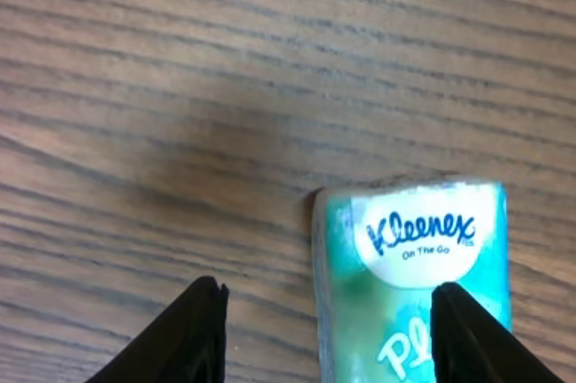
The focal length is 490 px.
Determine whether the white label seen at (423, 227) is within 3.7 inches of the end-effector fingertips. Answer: yes
